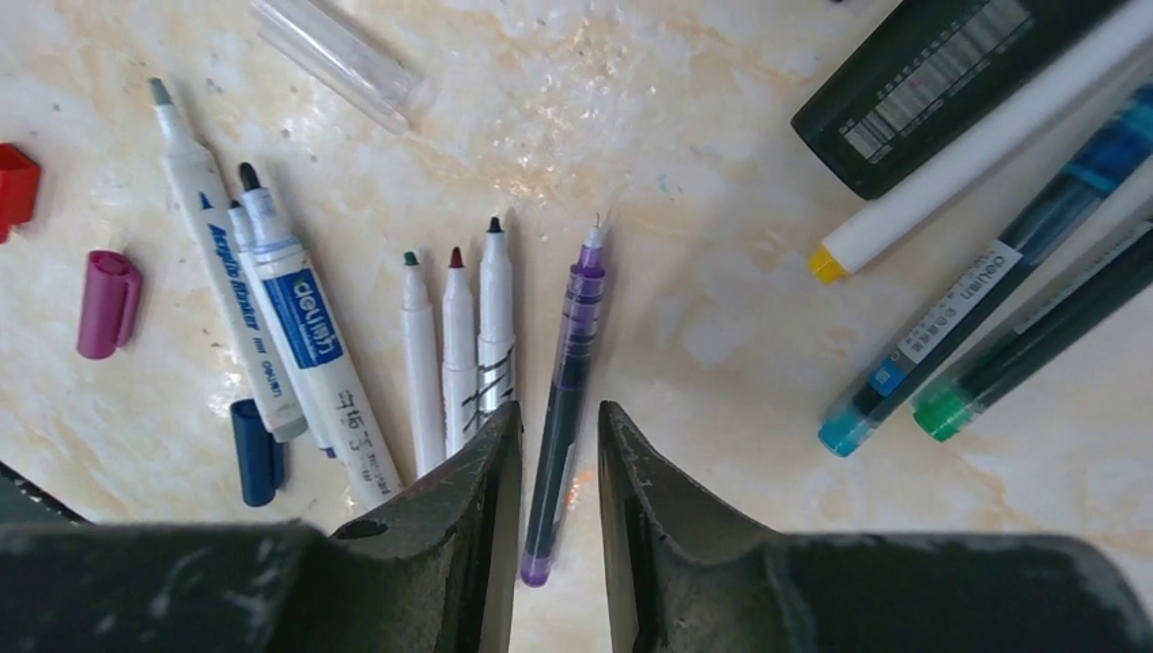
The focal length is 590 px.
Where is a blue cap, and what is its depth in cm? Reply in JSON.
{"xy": [846, 429], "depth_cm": 14.4}
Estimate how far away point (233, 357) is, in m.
0.20
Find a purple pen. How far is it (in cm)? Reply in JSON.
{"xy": [586, 272], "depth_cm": 14.6}
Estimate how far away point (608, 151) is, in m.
0.14
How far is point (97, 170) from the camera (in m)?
0.18
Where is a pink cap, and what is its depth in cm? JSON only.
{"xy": [113, 279], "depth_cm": 18.7}
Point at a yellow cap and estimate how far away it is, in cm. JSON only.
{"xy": [827, 268], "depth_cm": 13.0}
